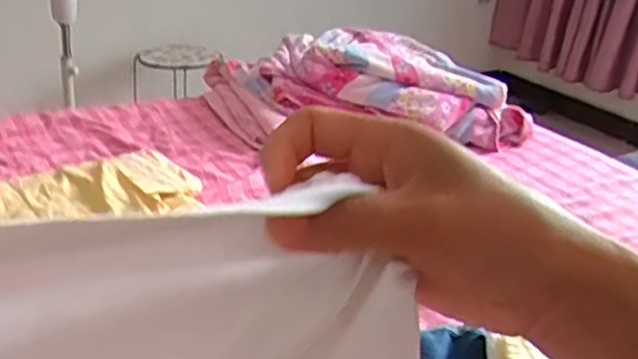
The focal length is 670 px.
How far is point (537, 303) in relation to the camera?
0.247 m

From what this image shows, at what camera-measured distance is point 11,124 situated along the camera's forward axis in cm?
149.5

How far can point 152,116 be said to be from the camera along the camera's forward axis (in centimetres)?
163.3

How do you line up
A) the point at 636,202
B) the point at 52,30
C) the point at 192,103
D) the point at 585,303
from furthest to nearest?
the point at 52,30 > the point at 192,103 > the point at 636,202 > the point at 585,303

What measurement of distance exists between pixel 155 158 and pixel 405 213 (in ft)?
3.469

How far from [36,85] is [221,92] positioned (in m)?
0.721

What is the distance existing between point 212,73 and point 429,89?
0.607m

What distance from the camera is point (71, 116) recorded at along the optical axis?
1543 mm

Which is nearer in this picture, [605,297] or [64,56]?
[605,297]

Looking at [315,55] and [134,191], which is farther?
[315,55]

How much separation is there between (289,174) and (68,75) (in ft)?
6.735

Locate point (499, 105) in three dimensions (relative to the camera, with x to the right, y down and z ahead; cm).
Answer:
(45.8, -18.8, 170.4)

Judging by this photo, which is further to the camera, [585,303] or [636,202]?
[636,202]

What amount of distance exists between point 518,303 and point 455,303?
23 mm

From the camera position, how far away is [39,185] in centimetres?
109.6

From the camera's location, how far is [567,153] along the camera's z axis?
1.664m

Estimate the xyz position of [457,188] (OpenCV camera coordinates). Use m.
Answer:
(0.050, 0.003, 0.241)

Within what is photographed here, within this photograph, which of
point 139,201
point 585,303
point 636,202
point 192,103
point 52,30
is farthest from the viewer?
point 52,30

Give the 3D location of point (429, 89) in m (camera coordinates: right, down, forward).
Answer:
(0.270, -0.219, 1.632)

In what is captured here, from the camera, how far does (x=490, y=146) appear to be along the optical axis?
5.513 feet

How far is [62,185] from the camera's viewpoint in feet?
3.602

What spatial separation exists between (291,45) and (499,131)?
0.611 m

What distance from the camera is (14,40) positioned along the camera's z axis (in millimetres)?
2072
